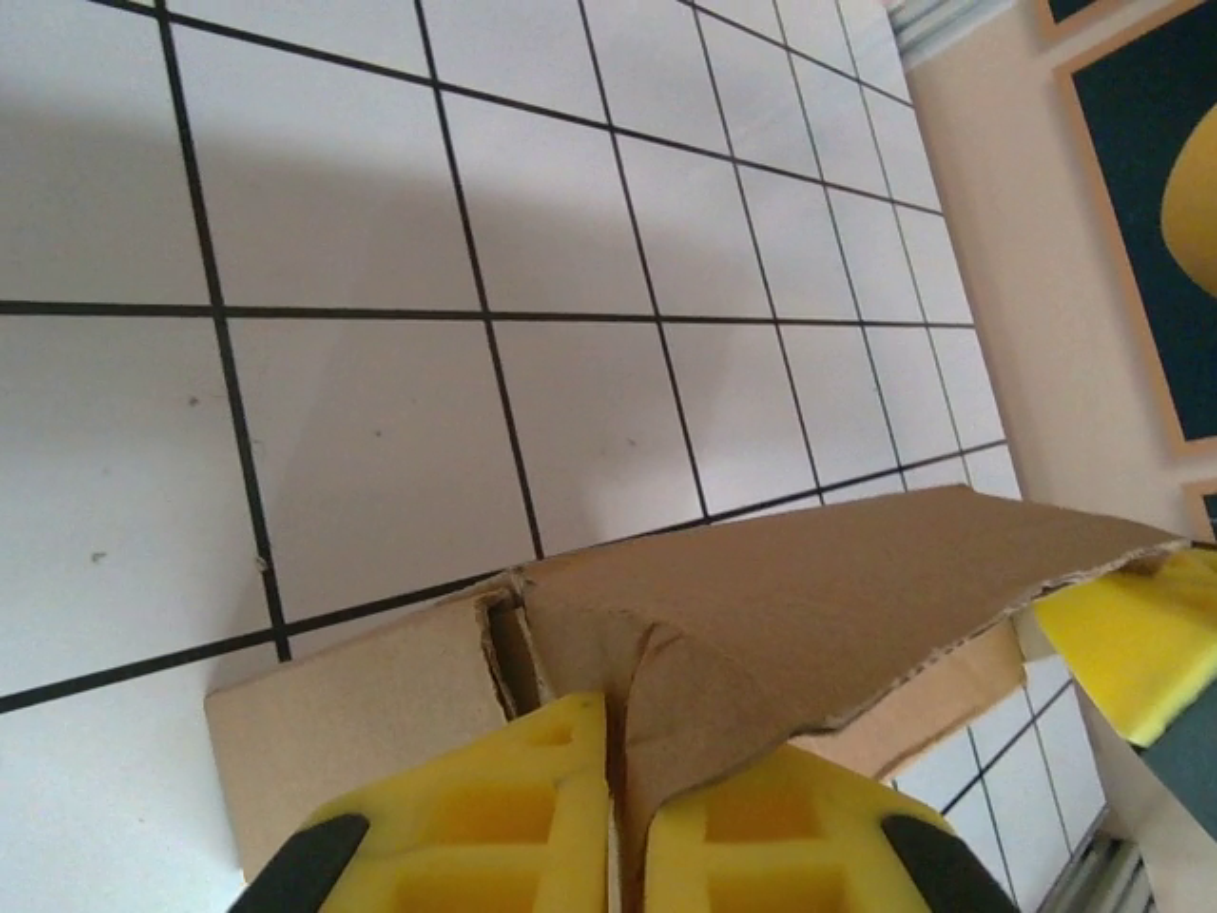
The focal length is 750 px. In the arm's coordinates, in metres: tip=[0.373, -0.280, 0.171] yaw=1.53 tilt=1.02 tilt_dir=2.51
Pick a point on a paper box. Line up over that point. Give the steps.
Paper box: pixel (799, 609)
Going straight down, the gripper lands at: (300, 721)
Gap right in the image ≈ 0.012 m
Gap up in the image ≈ 0.015 m
Image right, in the arm's axes = (cos(yaw), sin(yaw)) = (cos(1.53), sin(1.53)) = (0.041, 0.999)
Image up, in the arm's axes = (-sin(yaw), cos(yaw)) = (-0.999, 0.041)
Move = gap right × image right + gap up × image up = 0.012 × (0.041, 0.999) + 0.015 × (-0.999, 0.041) = (-0.014, 0.013) m
Target = tip + move = (0.373, -0.280) + (-0.014, 0.013) = (0.359, -0.267) m
Length of the move = √((-0.014)² + 0.013²) = 0.019 m
Lined up already (within 0.02 m)? 0.019 < 0.02, so yes
